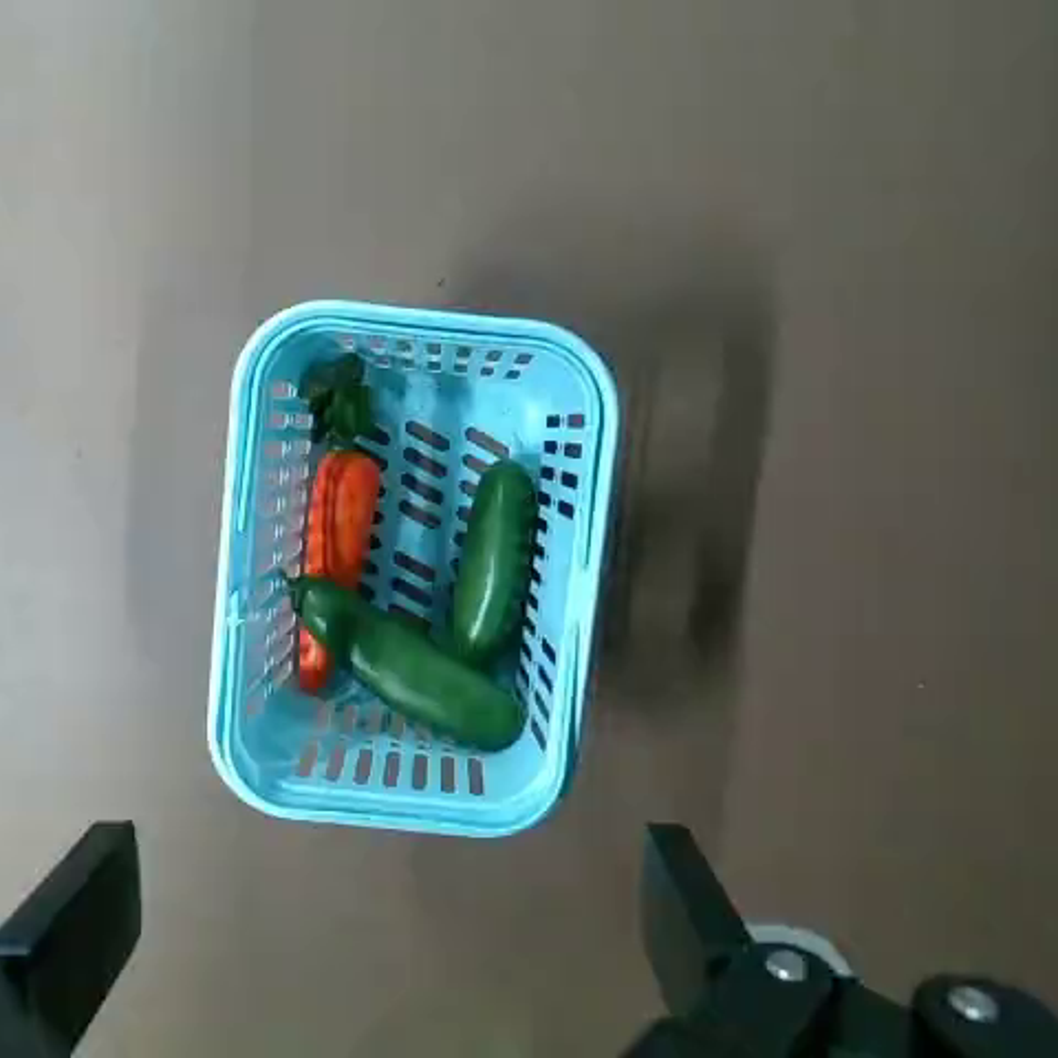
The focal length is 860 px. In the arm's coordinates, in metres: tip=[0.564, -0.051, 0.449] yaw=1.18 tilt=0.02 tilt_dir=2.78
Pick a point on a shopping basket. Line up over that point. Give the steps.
Shopping basket: at (397, 565)
Going straight down, the gripper lands at: (434, 549)
Offset right in the picture ≈ -0.026 m
Offset up in the picture ≈ -0.011 m
Picture right, in the arm's axes = (cos(yaw), sin(yaw)) = (cos(1.18), sin(1.18)) = (0.381, 0.925)
Picture up, in the arm's axes = (-sin(yaw), cos(yaw)) = (-0.925, 0.381)
Move = offset right × picture right + offset up × picture up = -0.026 × (0.381, 0.925) + (-0.011) × (-0.925, 0.381) = (0.000, -0.028) m
New position = tip + move = (0.564, -0.051) + (0.000, -0.028) = (0.564, -0.079) m
Length of the move = √(0.000² + (-0.028)²) = 0.028 m
Lined up already (within 0.02 m)? 0.028 ≥ 0.02, so no
